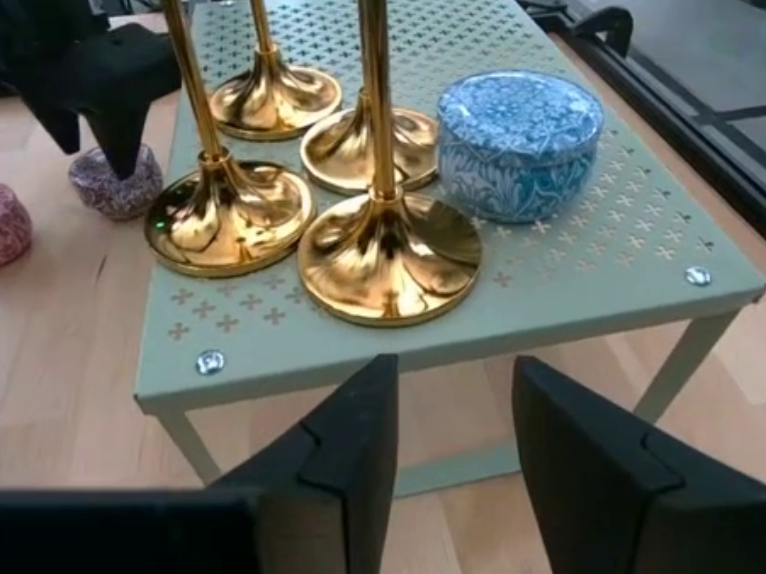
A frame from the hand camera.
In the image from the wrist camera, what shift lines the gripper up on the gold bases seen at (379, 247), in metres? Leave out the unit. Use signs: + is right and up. [-0.02, 0.00]
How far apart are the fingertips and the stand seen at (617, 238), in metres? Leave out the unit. 0.13
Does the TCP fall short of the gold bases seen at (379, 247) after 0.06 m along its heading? yes
